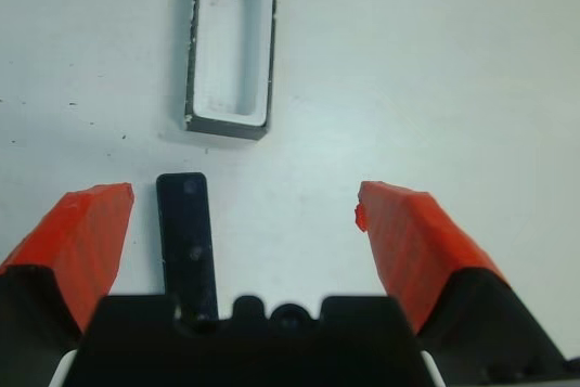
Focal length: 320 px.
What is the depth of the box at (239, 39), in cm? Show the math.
Physical span ≈ 4.7 cm
Edges: (190, 37), (274, 42)
Apparent span = √((274 − 190)² + (42 − 37)²) = 84 px
Distance = focal length × physical span / apparent span = 320 × 4.7 / 84 = 17.9 cm
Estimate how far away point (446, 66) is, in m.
0.240
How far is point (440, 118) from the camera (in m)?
0.238
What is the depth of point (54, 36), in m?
0.177
